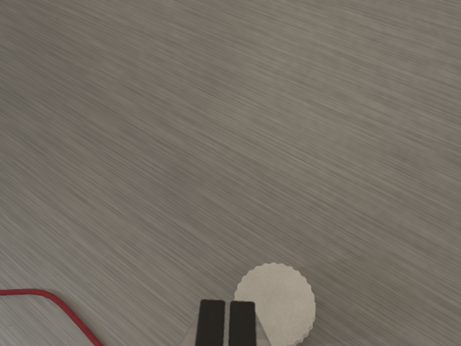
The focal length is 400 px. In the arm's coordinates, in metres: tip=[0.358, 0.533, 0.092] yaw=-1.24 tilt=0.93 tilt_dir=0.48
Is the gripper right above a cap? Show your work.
Cap: at (279, 302)
Spot straight below the gripper: (273, 339)
Gap right in the picture ≈ 0.004 m
Gap up in the picture ≈ 0.018 m
Picture right, in the arm's axes = (cos(yaw), sin(yaw)) = (cos(-1.24), sin(-1.24)) = (0.325, -0.946)
Picture up, in the arm's axes = (-sin(yaw), cos(yaw)) = (0.946, 0.325)
Move = gap right · picture right + gap up · picture up = 0.004 · (0.325, -0.946) + 0.018 · (0.946, 0.325) = (0.018, 0.002) m
Goal = tip + move = (0.358, 0.533) + (0.018, 0.002) = (0.376, 0.535) m
Distance to move = √(0.018² + 0.002²) = 0.018 m
Lined up (within 0.02 m)? 0.018 < 0.02, so yes
